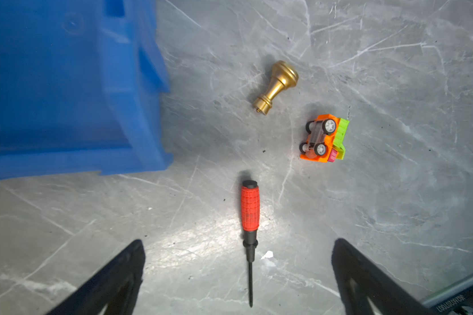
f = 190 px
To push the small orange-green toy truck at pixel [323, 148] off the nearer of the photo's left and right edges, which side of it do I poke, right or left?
left
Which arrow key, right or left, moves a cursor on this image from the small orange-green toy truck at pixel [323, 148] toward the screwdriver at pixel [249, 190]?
left
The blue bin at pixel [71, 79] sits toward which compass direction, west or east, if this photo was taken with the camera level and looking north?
west
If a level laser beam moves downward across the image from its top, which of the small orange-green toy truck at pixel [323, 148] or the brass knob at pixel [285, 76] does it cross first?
the brass knob
